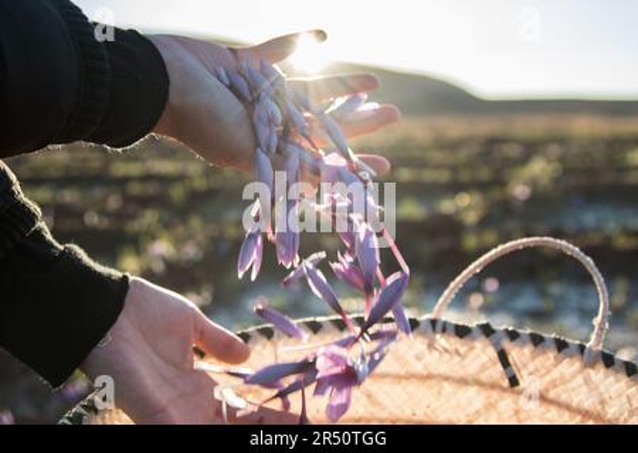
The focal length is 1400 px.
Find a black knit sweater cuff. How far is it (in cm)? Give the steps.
Position in the image: (132, 89)
Endpoints: (124, 146), (141, 34)
Size in the image = √((141 - 124)² + (146 - 34)²) = 113 px
Physical size ≈ 8.6 cm
Distance = focal length × physical size / size in the image = 1400 × 8.6 / 113 = 106.5 cm
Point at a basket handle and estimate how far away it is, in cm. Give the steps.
Position in the image: (532, 244)
Endpoints: (465, 268), (607, 292)
Size in the image = √((607 - 465)² + (292 - 268)²) = 144 px
Physical size ≈ 12.8 cm
Distance = focal length × physical size / size in the image = 1400 × 12.8 / 144 = 124.4 cm
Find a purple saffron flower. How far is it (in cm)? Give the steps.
Position in the image: (366, 252)
Endpoints: (362, 221), (370, 293)
Size in the image = √((370 - 362)² + (293 - 221)²) = 72 px
Physical size ≈ 4.8 cm
Distance = focal length × physical size / size in the image = 1400 × 4.8 / 72 = 93.3 cm
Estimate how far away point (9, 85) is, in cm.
97.8
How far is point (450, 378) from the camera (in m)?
1.310
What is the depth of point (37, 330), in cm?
103.8
